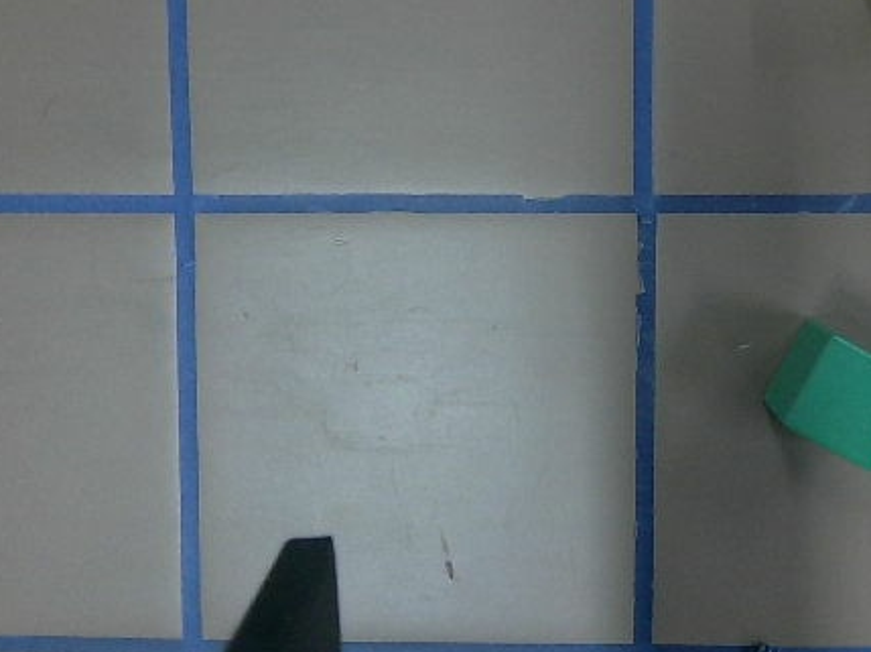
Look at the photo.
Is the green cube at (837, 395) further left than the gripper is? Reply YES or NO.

NO

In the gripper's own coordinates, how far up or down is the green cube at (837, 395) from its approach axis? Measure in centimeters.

down by 5.7

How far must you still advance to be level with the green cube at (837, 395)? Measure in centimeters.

27.2

